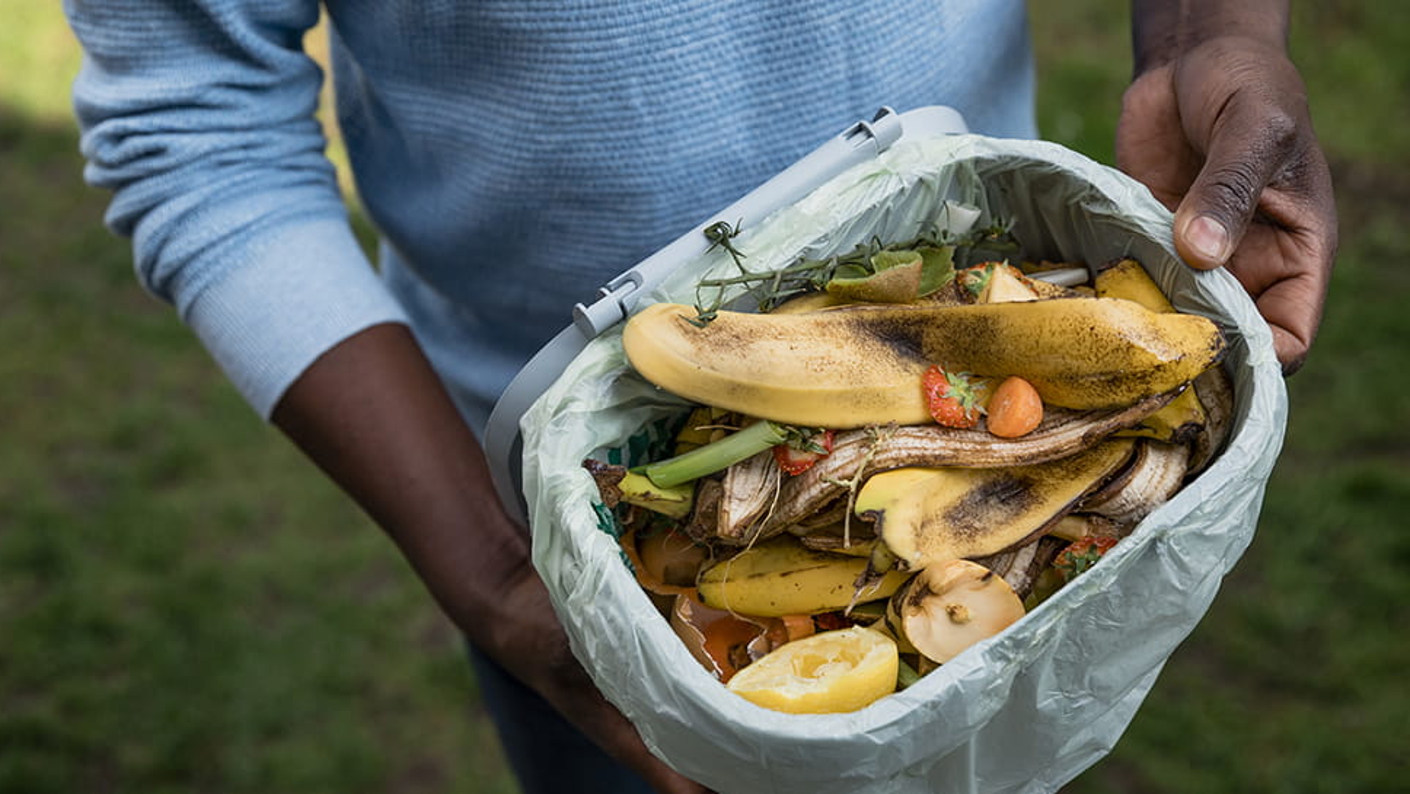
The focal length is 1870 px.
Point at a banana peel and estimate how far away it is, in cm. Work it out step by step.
Pixel: (902, 351)
Edges: (635, 363), (1219, 347)
Size in the image = sqrt((1219 - 635)^2 + (363 - 347)^2) = 584 px
True size: about 19.3 cm
Distance = focal length * true size / size in the image = 1870 * 19.3 / 584 = 61.8 cm
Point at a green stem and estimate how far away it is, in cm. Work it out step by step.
Pixel: (715, 453)
Edges: (631, 471), (788, 430)
Size in the image = sqrt((788 - 631)^2 + (471 - 430)^2) = 162 px
True size: about 5.3 cm
Distance = focal length * true size / size in the image = 1870 * 5.3 / 162 = 61.2 cm
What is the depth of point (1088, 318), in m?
0.608
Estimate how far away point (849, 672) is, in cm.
58.2
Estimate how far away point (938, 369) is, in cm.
63.4
